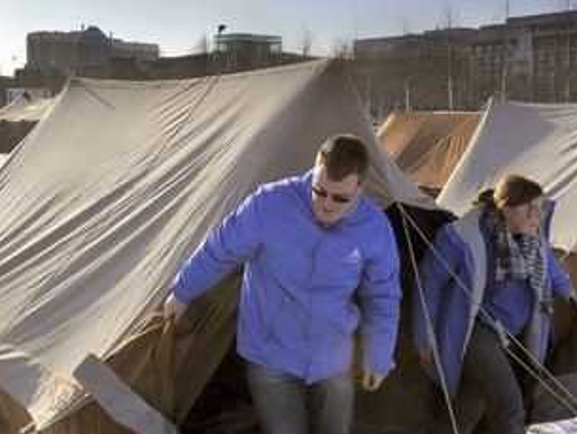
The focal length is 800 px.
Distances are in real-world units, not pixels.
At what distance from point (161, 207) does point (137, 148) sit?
986 mm

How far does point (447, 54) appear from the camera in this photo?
2147 inches

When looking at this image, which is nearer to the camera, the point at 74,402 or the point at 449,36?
the point at 74,402

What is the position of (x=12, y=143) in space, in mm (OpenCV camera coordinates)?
(-12093, -3215, 33877)

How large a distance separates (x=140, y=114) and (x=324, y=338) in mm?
2994

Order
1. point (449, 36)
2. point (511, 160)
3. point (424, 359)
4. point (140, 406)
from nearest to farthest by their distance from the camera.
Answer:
1. point (140, 406)
2. point (424, 359)
3. point (511, 160)
4. point (449, 36)

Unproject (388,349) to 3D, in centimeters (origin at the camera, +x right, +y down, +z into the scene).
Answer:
(43, 58, 367)

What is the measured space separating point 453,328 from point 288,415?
3.45ft

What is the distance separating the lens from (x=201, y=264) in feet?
11.8

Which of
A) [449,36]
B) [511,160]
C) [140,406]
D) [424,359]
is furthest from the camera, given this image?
[449,36]

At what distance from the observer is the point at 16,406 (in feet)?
13.9

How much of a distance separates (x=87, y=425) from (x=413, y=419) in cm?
206

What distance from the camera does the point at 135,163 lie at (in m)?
5.22

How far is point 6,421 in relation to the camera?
4.38 m

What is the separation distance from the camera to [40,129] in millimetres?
6987

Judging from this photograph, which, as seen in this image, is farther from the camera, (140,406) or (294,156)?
(294,156)

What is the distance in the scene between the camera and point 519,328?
432cm

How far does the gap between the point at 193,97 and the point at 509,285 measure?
2519 millimetres

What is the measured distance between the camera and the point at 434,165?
1476 cm

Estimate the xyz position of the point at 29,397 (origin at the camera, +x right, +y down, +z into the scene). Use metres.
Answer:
(-1.29, 0.89, 3.92)

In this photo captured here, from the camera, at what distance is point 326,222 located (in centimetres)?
350

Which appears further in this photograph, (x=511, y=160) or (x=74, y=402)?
(x=511, y=160)

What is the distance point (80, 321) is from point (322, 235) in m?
1.50
